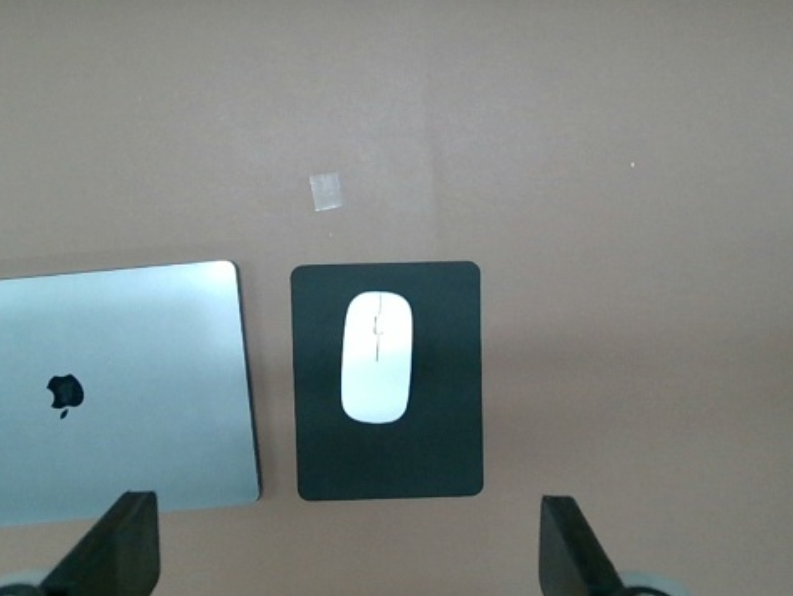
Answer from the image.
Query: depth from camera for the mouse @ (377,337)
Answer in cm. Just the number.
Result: 54.2
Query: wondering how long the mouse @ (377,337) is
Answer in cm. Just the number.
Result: 11.0
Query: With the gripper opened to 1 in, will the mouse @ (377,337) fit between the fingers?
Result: no
